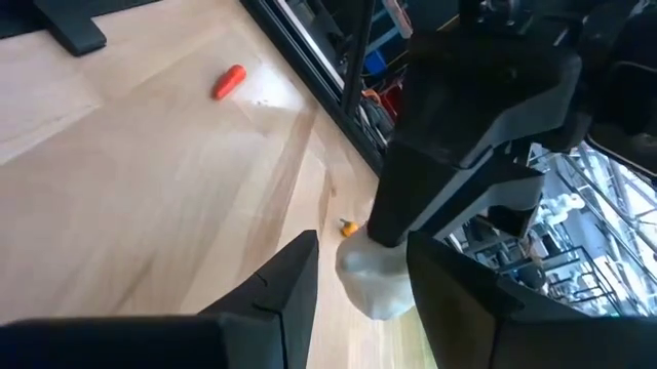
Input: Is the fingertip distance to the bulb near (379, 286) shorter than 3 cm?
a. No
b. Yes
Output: b
